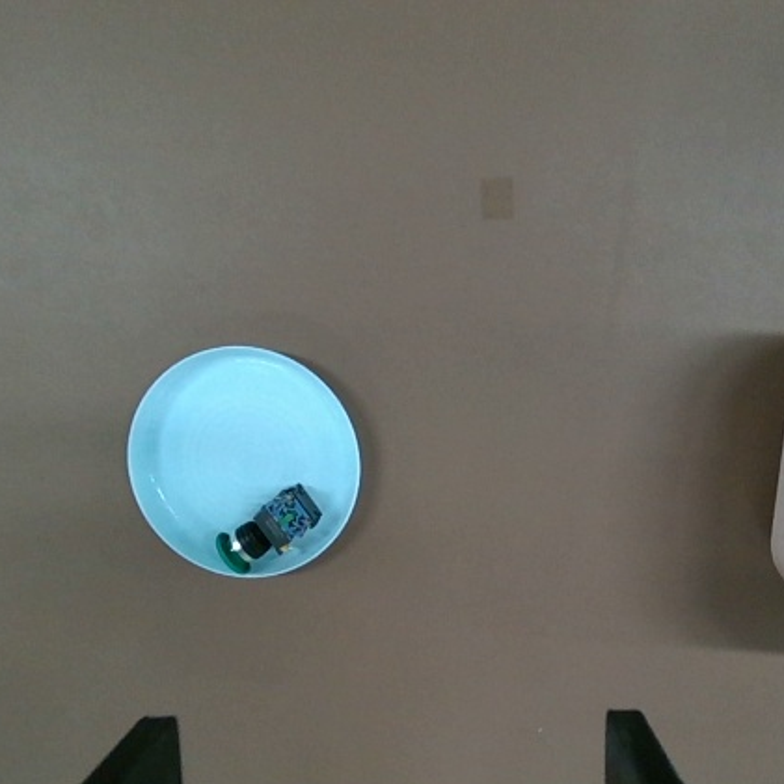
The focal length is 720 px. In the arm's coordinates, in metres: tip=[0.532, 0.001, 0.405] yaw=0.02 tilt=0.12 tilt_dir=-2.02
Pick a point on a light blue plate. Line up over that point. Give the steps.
Light blue plate: pixel (237, 427)
Going straight down, the gripper lands at: (458, 433)
Error right in the image ≈ -0.176 m
Error up in the image ≈ 0.008 m
Image right, in the arm's axes = (cos(yaw), sin(yaw)) = (cos(0.02), sin(0.02)) = (1.000, 0.020)
Image up, in the arm's axes = (-sin(yaw), cos(yaw)) = (-0.020, 1.000)
Move = error right × image right + error up × image up = -0.176 × (1.000, 0.020) + 0.008 × (-0.020, 1.000) = (-0.176, 0.004) m
Target = tip + move = (0.532, 0.001) + (-0.176, 0.004) = (0.356, 0.005) m
Distance to move = √((-0.176)² + 0.004²) = 0.176 m
Already lined up (within 0.02 m)? 0.176 ≥ 0.02, so no
